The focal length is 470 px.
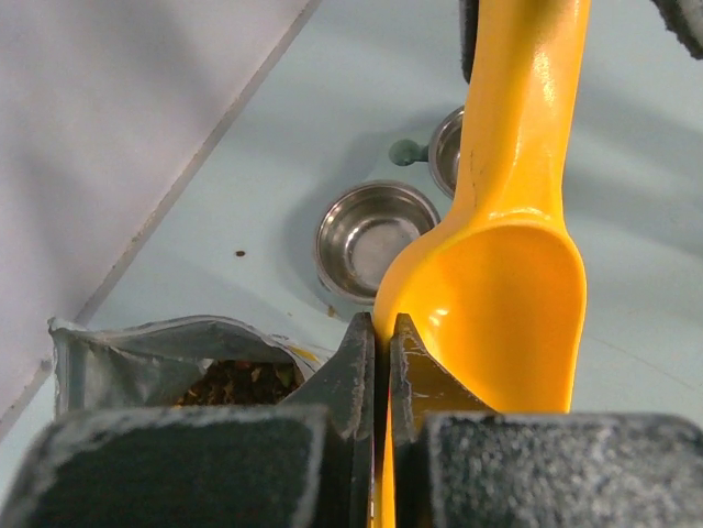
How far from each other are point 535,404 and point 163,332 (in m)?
0.18

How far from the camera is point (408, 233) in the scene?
510 millimetres

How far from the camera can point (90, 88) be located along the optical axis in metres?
0.49

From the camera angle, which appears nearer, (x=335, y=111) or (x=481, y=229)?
(x=481, y=229)

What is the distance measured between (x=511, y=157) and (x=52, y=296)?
584 millimetres

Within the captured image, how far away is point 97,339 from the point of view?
0.798ft

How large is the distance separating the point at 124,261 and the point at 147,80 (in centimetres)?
21.5

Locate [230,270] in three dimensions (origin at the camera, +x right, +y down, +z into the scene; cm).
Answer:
(-13.9, 0.7, 56.3)

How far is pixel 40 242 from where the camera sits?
0.52 m

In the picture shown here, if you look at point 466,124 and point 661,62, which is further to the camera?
point 661,62

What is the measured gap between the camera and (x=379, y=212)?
51.5 cm

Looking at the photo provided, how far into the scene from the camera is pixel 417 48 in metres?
0.61

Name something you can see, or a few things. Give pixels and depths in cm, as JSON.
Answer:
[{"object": "pet food", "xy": [236, 381], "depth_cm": 36.4}]

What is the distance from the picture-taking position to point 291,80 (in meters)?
0.64

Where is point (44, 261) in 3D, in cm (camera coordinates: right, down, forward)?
(-32.5, -0.3, 52.9)

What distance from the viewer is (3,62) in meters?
0.42

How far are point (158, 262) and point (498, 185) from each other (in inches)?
21.49

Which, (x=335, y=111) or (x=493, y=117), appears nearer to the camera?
(x=493, y=117)
